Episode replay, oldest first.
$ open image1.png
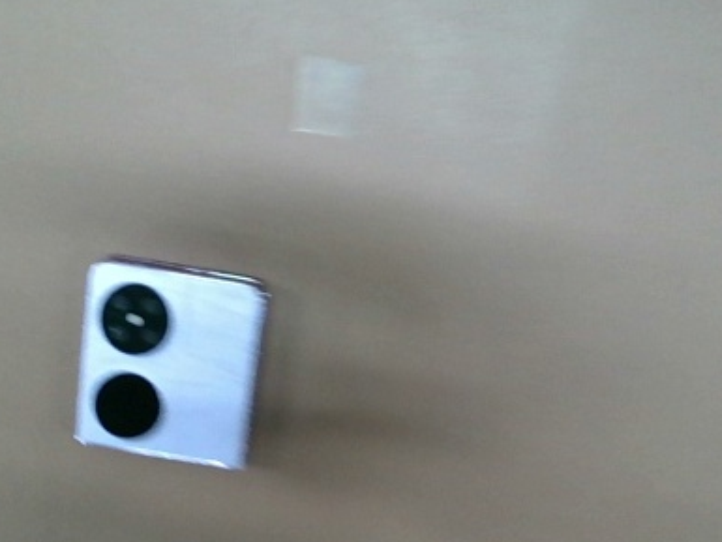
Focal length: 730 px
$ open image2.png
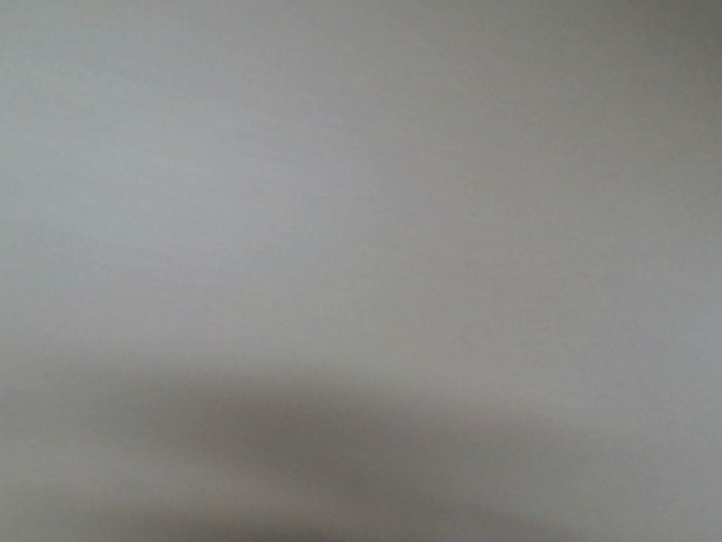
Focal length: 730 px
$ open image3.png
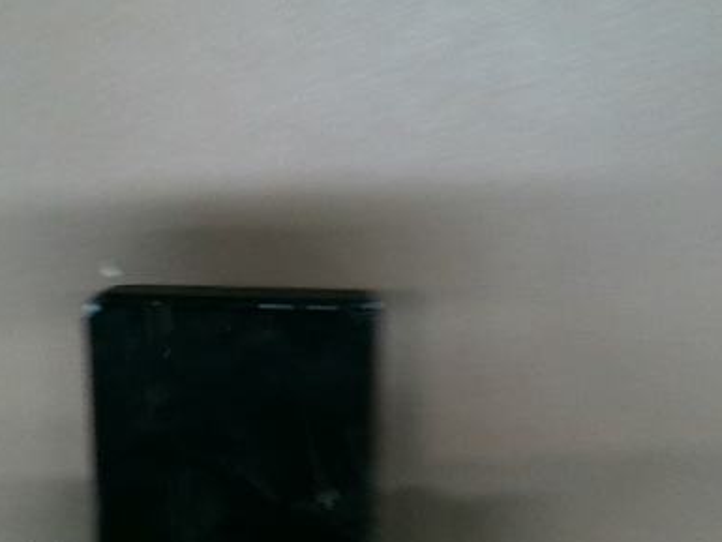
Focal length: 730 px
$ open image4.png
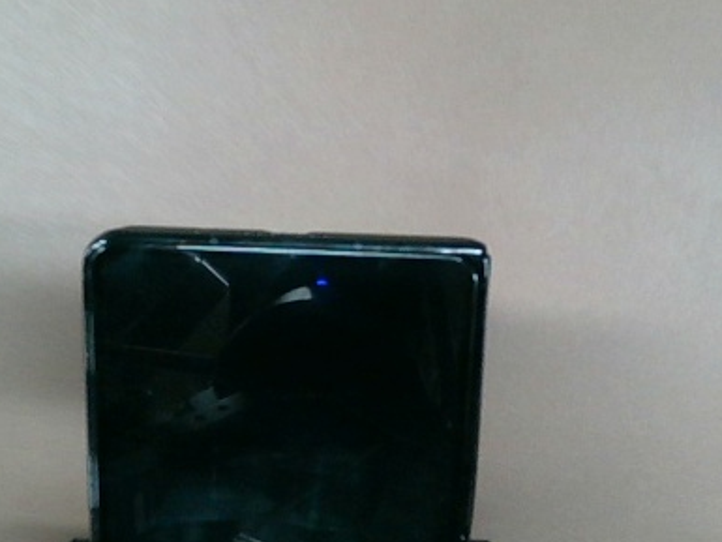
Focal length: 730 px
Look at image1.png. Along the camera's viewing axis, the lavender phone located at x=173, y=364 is 306 millimetres out.
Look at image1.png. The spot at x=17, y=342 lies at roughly 323 millimetres from the camera.
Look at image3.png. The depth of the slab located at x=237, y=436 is 167 millimetres.
